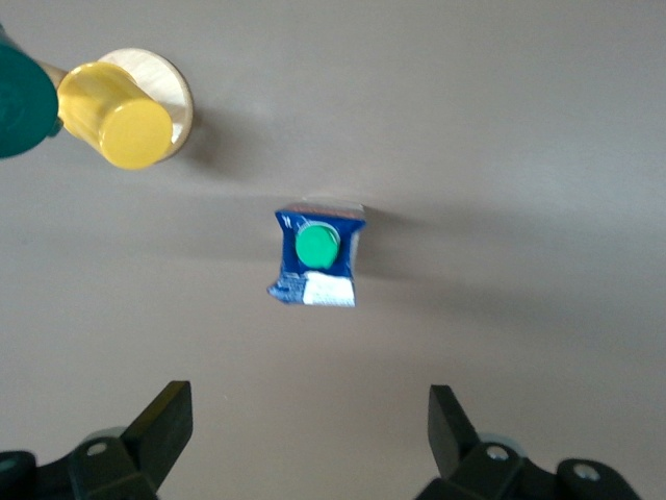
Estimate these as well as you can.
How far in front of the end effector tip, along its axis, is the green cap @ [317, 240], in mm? 142
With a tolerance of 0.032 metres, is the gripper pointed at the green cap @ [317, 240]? nope
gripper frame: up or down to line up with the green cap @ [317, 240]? up
